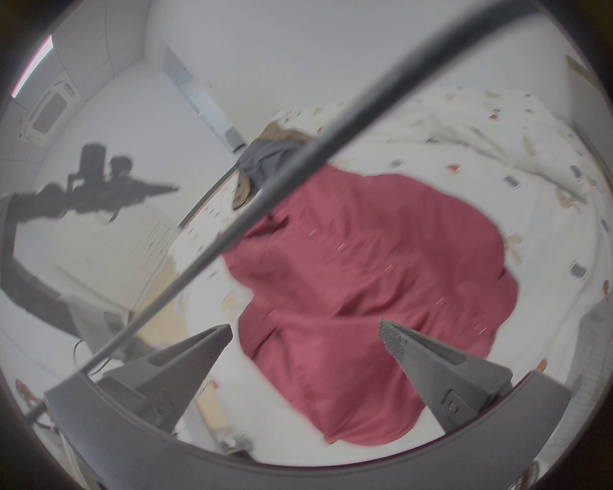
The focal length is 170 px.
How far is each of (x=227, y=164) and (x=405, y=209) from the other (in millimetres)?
3702

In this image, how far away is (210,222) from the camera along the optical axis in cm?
75.0

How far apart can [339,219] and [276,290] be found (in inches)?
7.27

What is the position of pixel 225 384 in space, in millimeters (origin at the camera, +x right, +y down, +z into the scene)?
(-155, 269, 242)

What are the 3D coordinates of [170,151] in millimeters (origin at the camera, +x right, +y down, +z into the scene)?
(-2296, -1598, 2093)

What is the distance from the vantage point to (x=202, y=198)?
2760 mm

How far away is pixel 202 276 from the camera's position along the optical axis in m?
0.486

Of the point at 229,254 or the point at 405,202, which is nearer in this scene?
the point at 405,202

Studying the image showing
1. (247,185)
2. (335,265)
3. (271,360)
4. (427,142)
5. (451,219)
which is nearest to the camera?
(451,219)

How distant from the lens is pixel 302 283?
0.286 metres

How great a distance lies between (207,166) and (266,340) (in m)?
3.477

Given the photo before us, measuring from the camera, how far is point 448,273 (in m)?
0.162

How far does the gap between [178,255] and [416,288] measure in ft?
3.268

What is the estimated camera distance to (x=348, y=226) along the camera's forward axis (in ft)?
1.014

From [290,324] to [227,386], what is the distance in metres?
0.221

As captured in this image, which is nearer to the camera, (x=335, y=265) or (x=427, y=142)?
(x=335, y=265)

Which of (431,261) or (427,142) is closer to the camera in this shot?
(431,261)

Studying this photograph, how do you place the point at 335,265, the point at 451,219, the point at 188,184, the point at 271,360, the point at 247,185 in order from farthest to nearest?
the point at 188,184, the point at 247,185, the point at 335,265, the point at 271,360, the point at 451,219

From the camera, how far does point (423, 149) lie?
35.6 centimetres

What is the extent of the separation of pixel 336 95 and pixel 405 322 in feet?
4.110

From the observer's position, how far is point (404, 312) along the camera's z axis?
7.20 inches

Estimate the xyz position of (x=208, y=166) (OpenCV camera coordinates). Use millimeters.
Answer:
(-1864, -1516, 2697)

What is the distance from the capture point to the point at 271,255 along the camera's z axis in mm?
377
